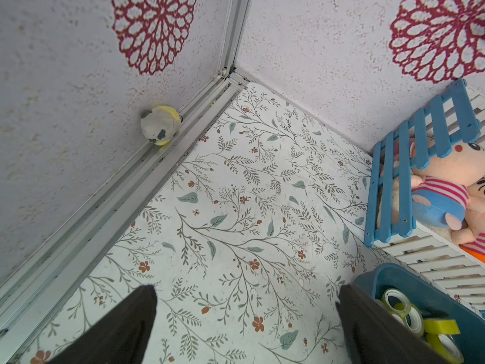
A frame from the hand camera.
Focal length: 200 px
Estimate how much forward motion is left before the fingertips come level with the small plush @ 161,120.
30 centimeters

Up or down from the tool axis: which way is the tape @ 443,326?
down

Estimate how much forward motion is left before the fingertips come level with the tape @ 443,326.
14 centimeters

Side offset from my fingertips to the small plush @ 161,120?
left: 16 centimeters

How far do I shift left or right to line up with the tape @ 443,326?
right: 32 centimeters

